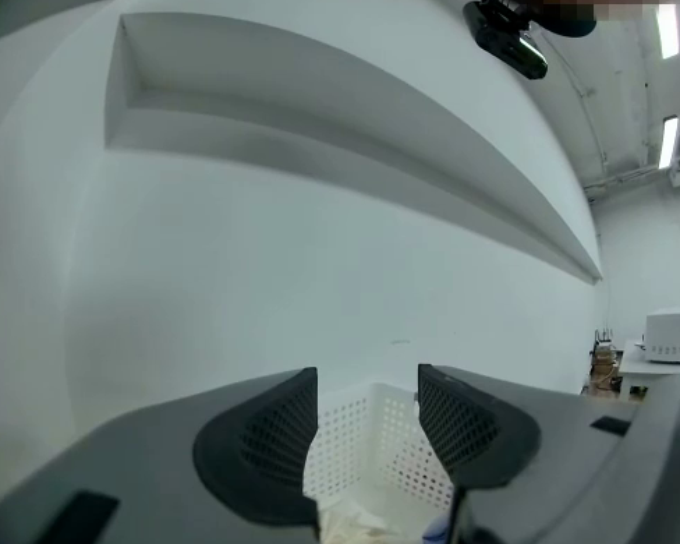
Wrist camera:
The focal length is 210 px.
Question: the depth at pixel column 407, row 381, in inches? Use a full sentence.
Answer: In this image, the depth of pixel column 407, row 381 is roughly 15.1 inches.

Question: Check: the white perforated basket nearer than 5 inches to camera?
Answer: no

